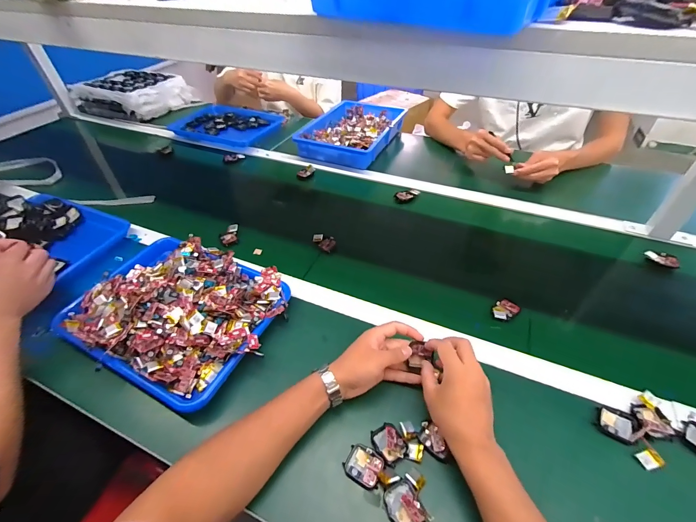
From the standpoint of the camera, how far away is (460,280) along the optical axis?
0.885m

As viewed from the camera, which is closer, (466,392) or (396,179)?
(466,392)

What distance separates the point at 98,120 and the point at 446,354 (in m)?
1.511

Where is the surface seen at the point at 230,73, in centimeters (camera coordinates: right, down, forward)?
(-40.1, -64.0, 111.3)

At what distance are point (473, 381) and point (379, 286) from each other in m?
0.274

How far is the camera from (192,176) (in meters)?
0.903

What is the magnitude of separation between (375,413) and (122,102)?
1.247 meters

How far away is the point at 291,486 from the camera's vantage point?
0.388 m

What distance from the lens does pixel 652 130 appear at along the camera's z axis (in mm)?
2014

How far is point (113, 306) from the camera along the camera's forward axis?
522 mm

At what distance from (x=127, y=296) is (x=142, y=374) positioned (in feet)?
0.445

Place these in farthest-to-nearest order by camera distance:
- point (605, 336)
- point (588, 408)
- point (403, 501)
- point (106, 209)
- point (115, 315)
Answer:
point (106, 209) > point (605, 336) > point (115, 315) > point (588, 408) > point (403, 501)

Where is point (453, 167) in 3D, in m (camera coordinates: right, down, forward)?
(0.303, -0.268, 0.930)

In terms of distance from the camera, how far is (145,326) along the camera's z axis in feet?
1.584

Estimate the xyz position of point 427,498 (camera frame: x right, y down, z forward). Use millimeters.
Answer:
(94, 277, 380)

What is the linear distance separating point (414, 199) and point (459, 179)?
20.3 cm

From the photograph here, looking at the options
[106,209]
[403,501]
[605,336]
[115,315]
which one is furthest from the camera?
[106,209]

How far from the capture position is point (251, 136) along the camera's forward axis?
1.029 meters

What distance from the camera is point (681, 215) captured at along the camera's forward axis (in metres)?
0.639

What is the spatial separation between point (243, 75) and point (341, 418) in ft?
3.647

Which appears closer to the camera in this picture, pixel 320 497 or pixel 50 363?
pixel 320 497

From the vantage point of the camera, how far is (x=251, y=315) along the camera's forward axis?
0.525 metres

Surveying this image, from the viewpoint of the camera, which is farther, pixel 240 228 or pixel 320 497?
pixel 240 228
